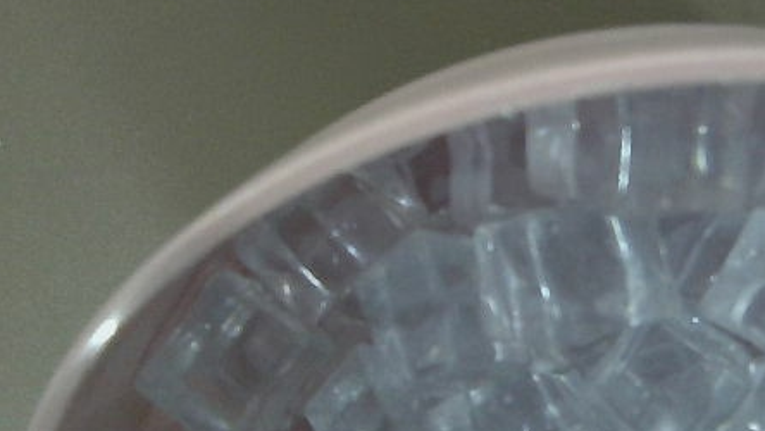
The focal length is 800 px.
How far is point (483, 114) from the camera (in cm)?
8.4
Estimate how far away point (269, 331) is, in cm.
13.7
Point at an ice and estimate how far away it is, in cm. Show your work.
Position in the image: (235, 371)
Edges: (178, 325), (293, 413)
Apparent size = √((293 - 178)² + (413 - 325)²) = 145 px
Actual size ≈ 2.6 cm
Distance = focal length × actual size / apparent size = 800 × 2.6 / 145 = 14.3 cm
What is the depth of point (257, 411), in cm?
13.8
